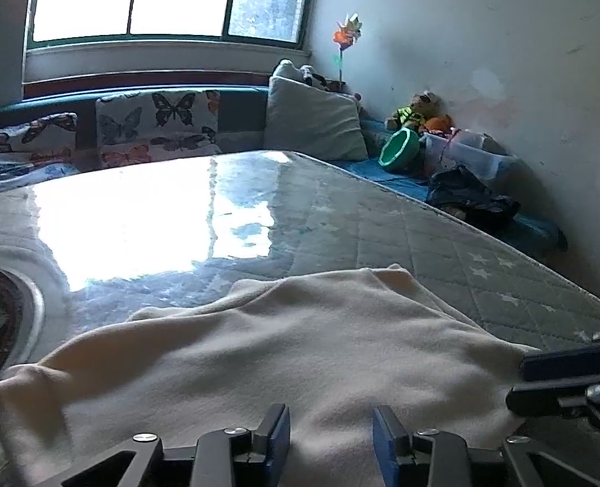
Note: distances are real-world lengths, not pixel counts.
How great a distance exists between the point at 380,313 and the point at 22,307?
25.4cm

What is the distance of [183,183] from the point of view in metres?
0.530

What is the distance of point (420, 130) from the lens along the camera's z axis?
2203mm

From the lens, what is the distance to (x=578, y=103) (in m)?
1.552

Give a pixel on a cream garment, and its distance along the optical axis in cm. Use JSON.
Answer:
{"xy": [274, 363], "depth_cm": 19.7}

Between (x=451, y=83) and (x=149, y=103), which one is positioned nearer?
(x=149, y=103)

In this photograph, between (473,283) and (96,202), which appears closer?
(473,283)

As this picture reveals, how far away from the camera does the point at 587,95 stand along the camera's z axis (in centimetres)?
150.9

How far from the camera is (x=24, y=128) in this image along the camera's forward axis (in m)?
1.429

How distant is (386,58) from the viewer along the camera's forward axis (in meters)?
2.457

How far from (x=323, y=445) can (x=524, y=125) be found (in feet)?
6.954

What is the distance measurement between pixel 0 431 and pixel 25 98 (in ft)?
7.263

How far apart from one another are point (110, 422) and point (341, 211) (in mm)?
376

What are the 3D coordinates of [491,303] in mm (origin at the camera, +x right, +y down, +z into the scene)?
(163, 47, 323)

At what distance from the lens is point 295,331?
8.78 inches

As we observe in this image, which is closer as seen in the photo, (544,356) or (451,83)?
(544,356)

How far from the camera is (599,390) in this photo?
0.140 metres

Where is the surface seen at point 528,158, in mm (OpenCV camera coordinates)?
(1125, -474, 1827)
